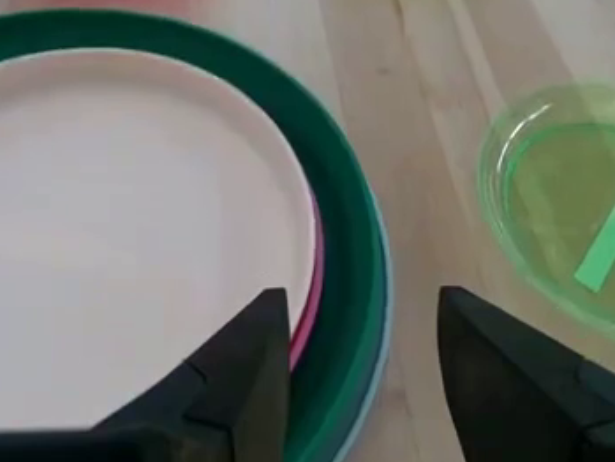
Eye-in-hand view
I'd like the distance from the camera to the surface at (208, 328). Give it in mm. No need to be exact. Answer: 210 mm
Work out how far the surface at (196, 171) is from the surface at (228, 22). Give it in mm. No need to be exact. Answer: 145 mm
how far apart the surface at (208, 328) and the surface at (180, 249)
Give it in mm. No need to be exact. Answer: 37 mm
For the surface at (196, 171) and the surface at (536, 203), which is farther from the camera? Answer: The surface at (536, 203)
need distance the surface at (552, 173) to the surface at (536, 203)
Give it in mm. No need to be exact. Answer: 23 mm
